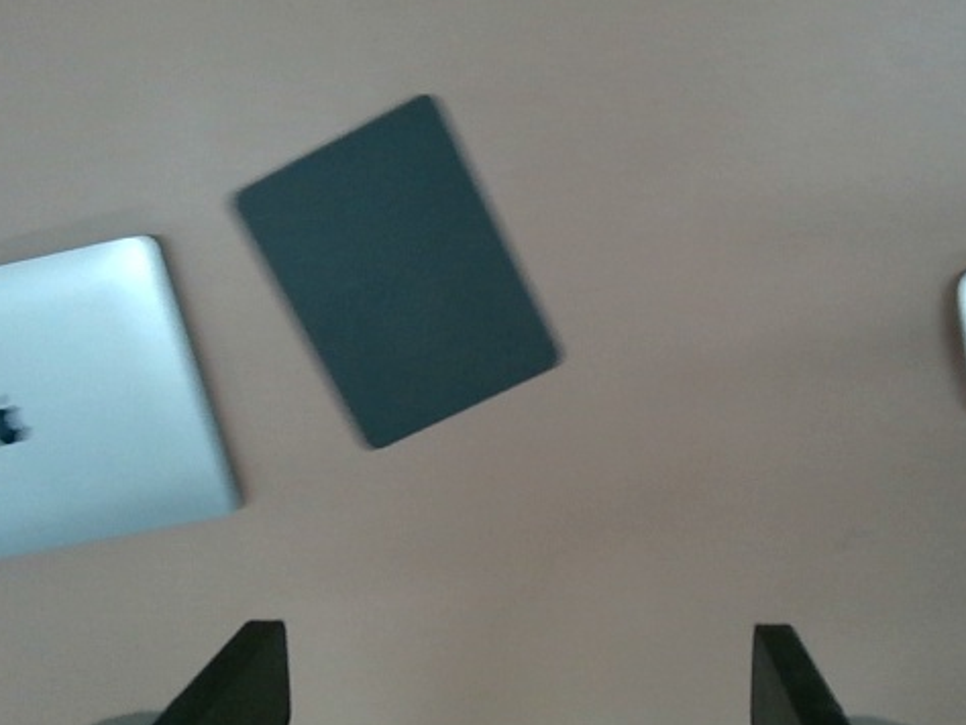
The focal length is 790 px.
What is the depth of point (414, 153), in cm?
53.8
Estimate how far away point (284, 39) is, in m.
0.523
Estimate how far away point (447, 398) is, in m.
0.576
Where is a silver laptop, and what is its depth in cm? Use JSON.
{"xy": [62, 420], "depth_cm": 57.3}
